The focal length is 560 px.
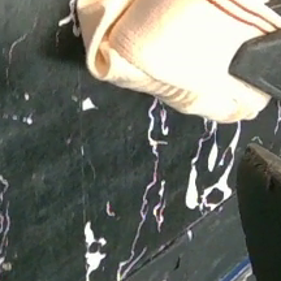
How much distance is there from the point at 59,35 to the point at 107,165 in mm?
63

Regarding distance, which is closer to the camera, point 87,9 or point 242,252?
point 87,9

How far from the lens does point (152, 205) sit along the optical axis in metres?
0.254

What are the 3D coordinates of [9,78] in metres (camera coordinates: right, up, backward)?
(-0.039, 0.018, -0.164)

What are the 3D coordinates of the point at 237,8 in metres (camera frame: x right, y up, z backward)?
(0.032, 0.044, -0.187)

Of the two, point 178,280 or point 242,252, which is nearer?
point 178,280

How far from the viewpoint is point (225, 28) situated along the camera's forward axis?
0.187 metres

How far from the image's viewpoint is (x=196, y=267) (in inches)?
12.38

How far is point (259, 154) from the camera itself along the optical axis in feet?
0.444

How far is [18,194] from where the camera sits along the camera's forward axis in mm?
187

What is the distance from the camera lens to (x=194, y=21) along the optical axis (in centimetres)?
17.9

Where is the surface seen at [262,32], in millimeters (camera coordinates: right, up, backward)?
(43, 38, -199)

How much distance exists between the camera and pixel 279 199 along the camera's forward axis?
0.118 metres

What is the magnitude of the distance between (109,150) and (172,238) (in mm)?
82

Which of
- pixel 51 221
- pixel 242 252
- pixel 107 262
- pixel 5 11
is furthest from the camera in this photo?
pixel 242 252

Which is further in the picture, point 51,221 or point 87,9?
point 51,221

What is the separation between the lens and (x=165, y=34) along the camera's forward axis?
6.92 inches

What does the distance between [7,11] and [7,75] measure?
2.0cm

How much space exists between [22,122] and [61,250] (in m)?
0.063

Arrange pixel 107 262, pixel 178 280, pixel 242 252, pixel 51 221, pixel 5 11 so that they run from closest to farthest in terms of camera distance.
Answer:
pixel 5 11 < pixel 51 221 < pixel 107 262 < pixel 178 280 < pixel 242 252

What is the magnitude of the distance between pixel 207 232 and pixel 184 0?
6.42 inches

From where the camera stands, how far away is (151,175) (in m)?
0.243
